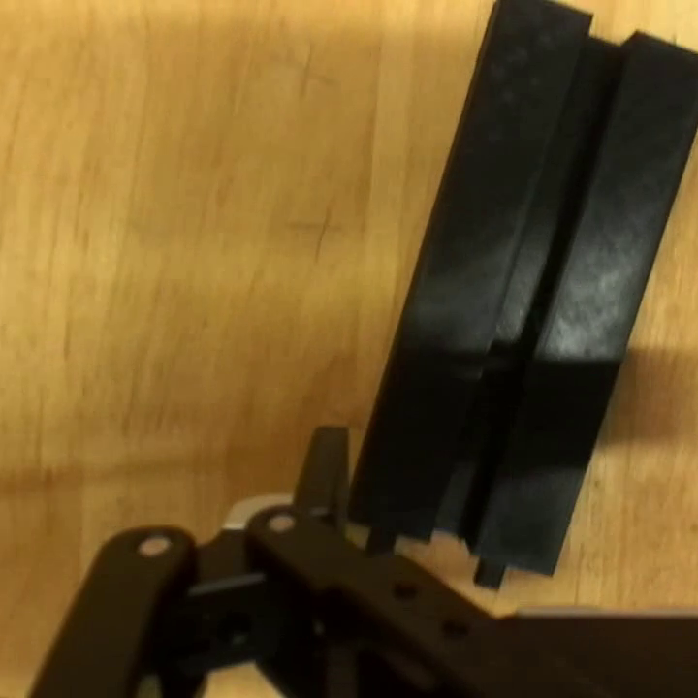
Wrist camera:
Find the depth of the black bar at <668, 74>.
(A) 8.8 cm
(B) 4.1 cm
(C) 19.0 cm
C
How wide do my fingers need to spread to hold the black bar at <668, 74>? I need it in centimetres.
2.3 cm
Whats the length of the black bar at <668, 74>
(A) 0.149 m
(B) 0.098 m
A
